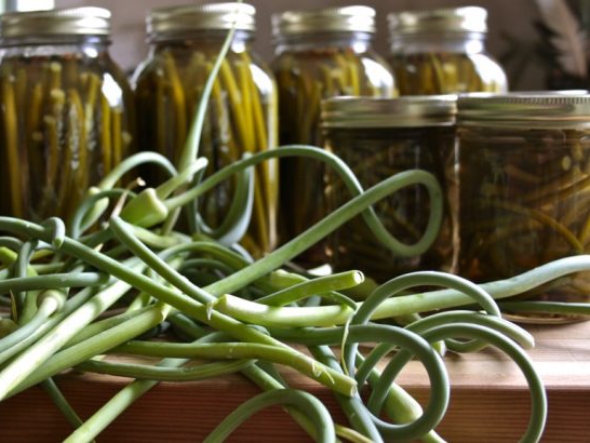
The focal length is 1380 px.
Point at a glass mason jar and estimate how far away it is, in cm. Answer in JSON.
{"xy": [302, 91], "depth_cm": 97.1}
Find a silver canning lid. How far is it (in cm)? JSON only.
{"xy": [389, 111], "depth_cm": 83.1}
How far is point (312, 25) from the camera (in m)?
0.969
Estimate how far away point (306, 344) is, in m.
0.720
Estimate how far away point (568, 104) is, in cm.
76.2
